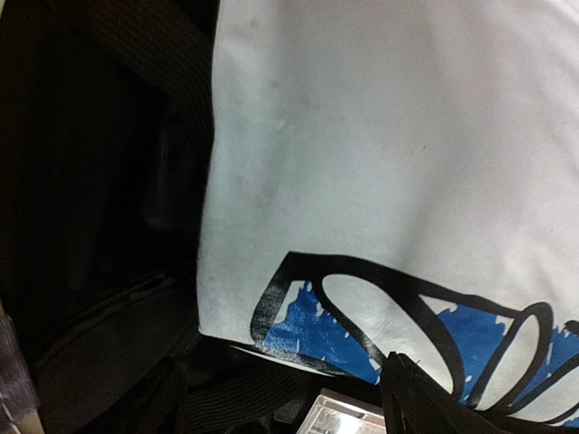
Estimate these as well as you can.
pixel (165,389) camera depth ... 8.0 cm.
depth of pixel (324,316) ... 10.7 cm.
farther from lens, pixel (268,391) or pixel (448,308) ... Pixel (268,391).
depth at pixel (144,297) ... 10.1 cm.
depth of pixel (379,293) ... 10.2 cm.
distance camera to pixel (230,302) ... 10.3 cm.
